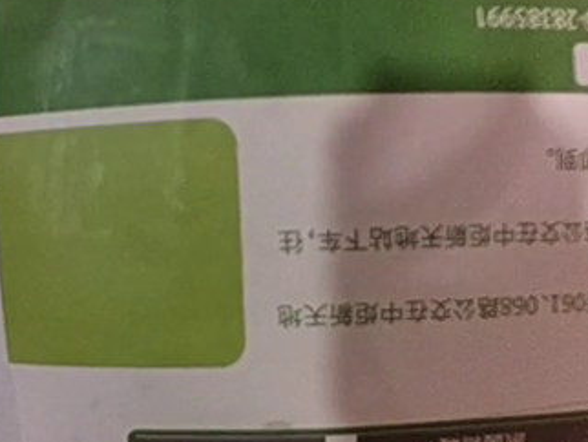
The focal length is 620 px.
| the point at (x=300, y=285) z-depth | 3.6 inches. |
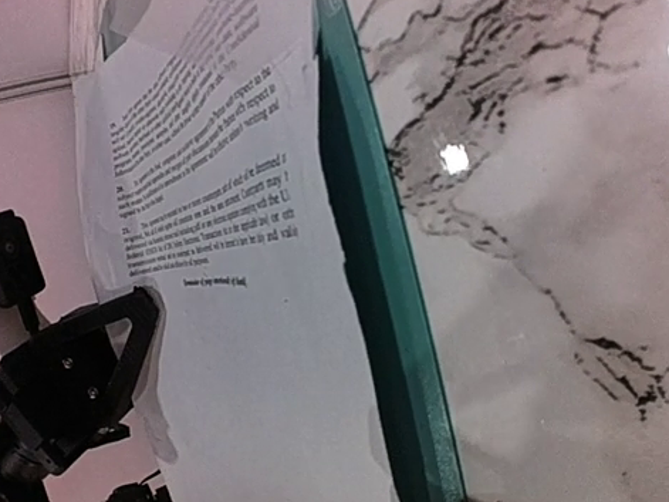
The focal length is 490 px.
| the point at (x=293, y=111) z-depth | 4.1 inches. |
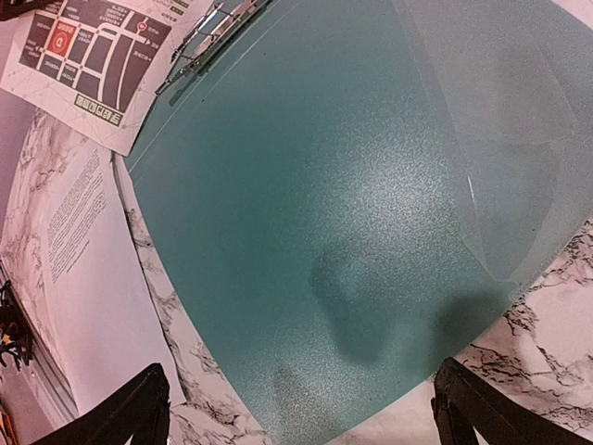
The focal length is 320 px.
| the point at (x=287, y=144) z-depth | 7.2 inches. |
